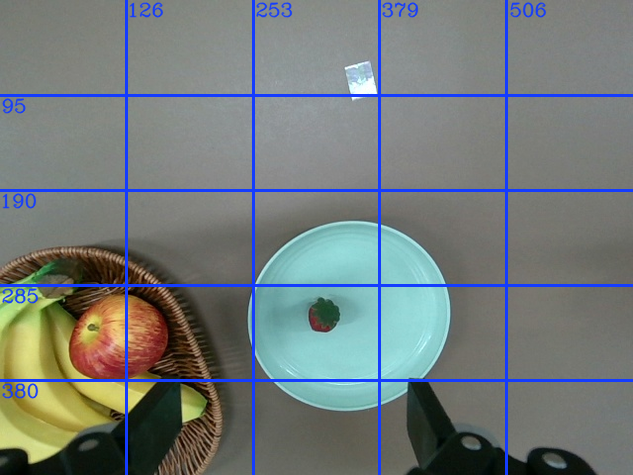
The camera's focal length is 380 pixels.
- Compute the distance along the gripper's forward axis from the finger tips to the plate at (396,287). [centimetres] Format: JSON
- {"answer_cm": 22.2}
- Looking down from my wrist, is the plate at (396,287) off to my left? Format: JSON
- {"answer": false}
